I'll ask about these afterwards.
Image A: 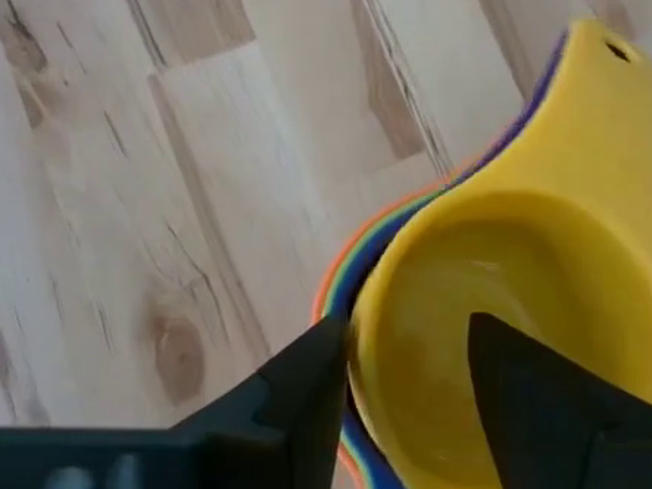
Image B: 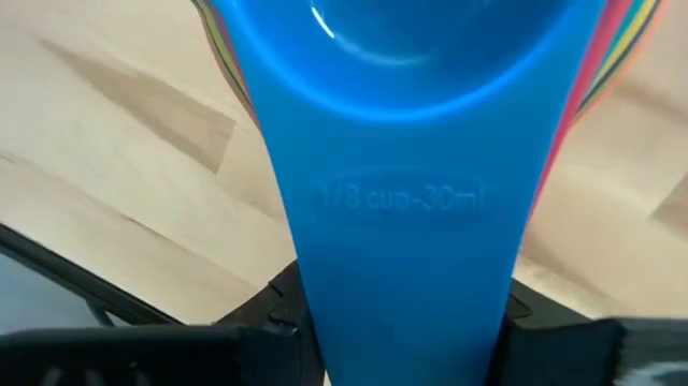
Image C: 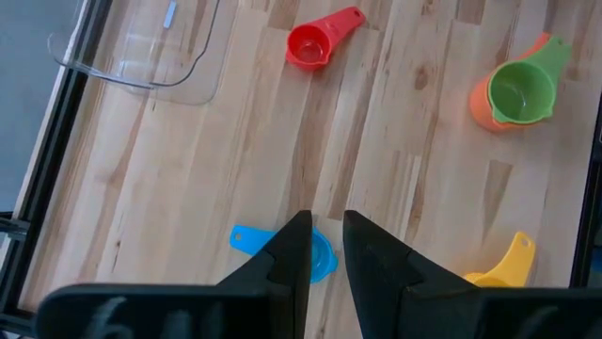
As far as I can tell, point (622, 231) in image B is 15.6 centimetres from the camera.
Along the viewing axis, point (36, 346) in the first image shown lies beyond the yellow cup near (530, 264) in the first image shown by 6.1 centimetres.
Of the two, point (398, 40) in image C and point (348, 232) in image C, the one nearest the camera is point (348, 232) in image C.
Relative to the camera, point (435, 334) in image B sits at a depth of 6.6 centimetres.
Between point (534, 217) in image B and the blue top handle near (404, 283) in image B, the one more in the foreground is the blue top handle near (404, 283) in image B.
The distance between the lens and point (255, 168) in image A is 17.9 centimetres.
